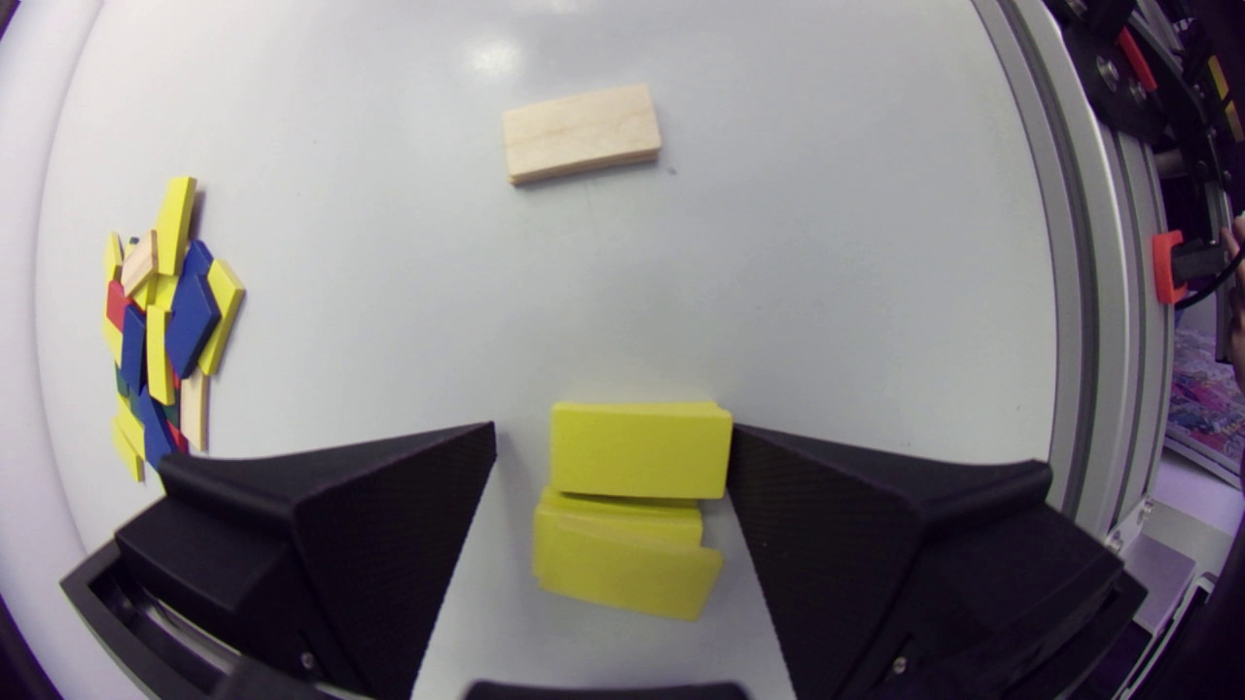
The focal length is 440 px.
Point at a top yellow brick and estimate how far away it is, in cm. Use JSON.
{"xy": [641, 455], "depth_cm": 9.8}
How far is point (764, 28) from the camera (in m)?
0.108
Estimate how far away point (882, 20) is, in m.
0.104
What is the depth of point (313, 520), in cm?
4.3
